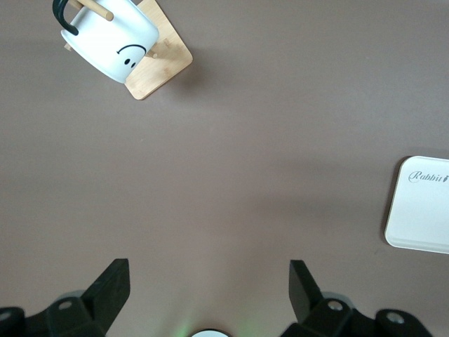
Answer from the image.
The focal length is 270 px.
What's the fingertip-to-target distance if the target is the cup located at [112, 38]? 0.297 m
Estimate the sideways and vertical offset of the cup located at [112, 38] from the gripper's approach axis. left by 0.126 m / up by 0.205 m
